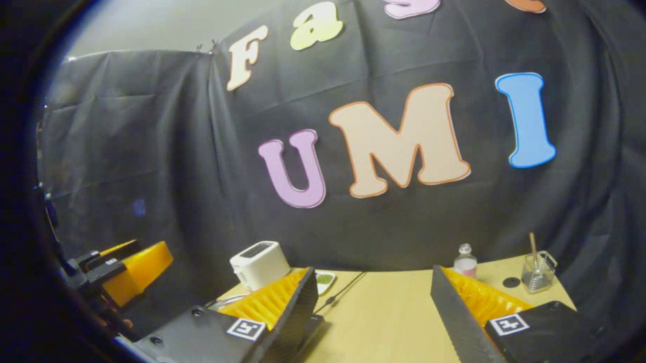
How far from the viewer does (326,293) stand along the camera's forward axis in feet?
2.344

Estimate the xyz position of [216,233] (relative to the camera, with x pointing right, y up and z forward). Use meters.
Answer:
(-0.598, -0.317, 1.119)

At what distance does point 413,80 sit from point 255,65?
66.2 cm

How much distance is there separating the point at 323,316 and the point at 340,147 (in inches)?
24.29

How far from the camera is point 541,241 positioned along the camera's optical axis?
46.7cm

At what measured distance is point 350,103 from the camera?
2.203 feet

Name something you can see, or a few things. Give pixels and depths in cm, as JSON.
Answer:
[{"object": "white toaster", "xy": [260, 264], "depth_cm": 79.4}, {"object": "small bottle", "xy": [464, 262], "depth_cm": 45.4}, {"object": "stick", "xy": [534, 245], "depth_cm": 40.4}]

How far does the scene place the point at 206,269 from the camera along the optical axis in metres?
1.011

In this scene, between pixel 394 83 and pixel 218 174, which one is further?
pixel 218 174

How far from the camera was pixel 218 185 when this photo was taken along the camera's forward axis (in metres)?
1.168

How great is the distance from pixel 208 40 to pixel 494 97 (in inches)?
58.87

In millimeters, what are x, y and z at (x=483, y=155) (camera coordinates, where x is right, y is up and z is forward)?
(453, 84, 523)

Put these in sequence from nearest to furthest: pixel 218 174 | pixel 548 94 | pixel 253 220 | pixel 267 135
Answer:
1. pixel 548 94
2. pixel 267 135
3. pixel 253 220
4. pixel 218 174

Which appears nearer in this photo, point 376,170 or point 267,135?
point 376,170

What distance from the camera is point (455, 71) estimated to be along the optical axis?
49.9cm

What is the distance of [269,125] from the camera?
832 millimetres

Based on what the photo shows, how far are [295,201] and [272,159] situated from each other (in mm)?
199

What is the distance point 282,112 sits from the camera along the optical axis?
79.2 cm
